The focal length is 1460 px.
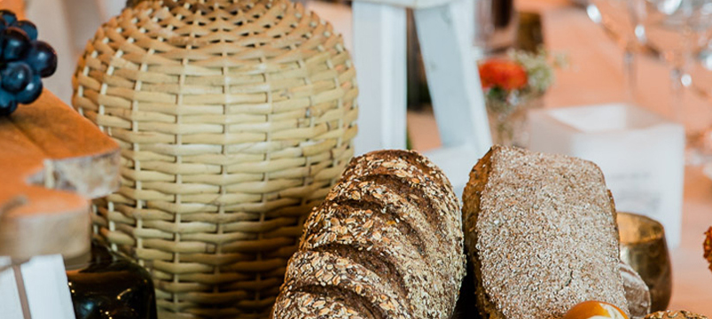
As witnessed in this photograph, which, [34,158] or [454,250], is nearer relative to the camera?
[34,158]

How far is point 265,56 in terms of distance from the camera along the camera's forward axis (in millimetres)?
1310

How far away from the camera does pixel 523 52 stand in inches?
80.0

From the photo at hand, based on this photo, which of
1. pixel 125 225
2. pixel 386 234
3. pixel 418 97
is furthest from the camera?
pixel 418 97

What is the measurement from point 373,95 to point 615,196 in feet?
0.91

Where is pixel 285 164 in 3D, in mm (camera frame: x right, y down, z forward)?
(-65, 4, 1328)

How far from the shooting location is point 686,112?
2113 millimetres

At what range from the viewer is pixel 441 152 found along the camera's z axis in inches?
64.0

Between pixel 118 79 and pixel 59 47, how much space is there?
0.79 metres

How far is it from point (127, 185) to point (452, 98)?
476mm

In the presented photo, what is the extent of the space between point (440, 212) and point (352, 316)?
197mm

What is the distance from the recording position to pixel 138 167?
1305 millimetres

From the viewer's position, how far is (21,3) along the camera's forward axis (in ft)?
7.72

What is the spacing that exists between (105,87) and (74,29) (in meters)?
0.81

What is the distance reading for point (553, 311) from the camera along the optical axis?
1.15 m

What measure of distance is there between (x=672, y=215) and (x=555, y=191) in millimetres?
378

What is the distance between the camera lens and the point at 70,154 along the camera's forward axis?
0.83 meters

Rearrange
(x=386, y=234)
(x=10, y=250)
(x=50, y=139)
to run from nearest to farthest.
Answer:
(x=10, y=250)
(x=50, y=139)
(x=386, y=234)

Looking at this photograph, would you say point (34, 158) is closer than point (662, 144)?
Yes

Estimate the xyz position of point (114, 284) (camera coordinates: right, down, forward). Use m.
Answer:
(-0.21, 0.11, 1.24)

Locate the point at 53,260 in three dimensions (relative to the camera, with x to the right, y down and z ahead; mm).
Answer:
(-198, 66, 944)

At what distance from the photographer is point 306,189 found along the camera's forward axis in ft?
4.42

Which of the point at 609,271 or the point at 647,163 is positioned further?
the point at 647,163
